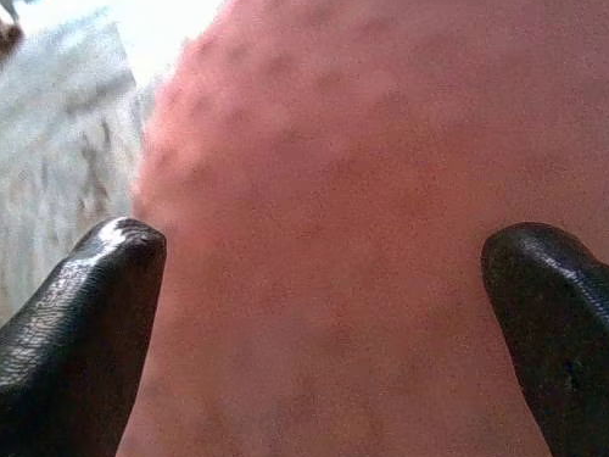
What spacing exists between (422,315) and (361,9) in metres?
0.082

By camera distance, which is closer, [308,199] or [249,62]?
[308,199]

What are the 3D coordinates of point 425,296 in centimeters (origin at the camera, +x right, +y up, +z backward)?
(2.4, -1.4, -10.0)

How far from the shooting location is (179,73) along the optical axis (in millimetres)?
160

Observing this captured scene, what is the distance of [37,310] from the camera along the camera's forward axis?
0.066m

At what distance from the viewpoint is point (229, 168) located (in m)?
0.128

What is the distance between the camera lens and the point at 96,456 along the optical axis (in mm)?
68

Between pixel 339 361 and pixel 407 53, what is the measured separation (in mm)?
74

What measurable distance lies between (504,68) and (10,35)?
1540 millimetres

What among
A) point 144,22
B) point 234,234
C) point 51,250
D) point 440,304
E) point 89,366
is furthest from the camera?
point 144,22

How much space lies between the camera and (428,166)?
10.8 cm

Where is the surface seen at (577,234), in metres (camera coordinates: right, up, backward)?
(0.052, -0.001, -0.094)

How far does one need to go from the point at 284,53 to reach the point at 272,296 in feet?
0.220

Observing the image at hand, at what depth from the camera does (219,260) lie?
4.72 inches

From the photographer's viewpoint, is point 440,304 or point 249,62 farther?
point 249,62

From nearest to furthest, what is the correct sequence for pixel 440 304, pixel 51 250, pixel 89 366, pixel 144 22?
1. pixel 89 366
2. pixel 440 304
3. pixel 51 250
4. pixel 144 22

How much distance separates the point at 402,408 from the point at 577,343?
0.036m

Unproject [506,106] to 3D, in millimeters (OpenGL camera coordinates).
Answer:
(43, 26, -105)

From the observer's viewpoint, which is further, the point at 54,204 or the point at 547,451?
the point at 54,204

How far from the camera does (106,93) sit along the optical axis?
3.148 feet

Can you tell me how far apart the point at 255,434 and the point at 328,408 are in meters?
0.018

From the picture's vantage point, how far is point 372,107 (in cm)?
11.7

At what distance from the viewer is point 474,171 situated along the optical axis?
0.341 ft
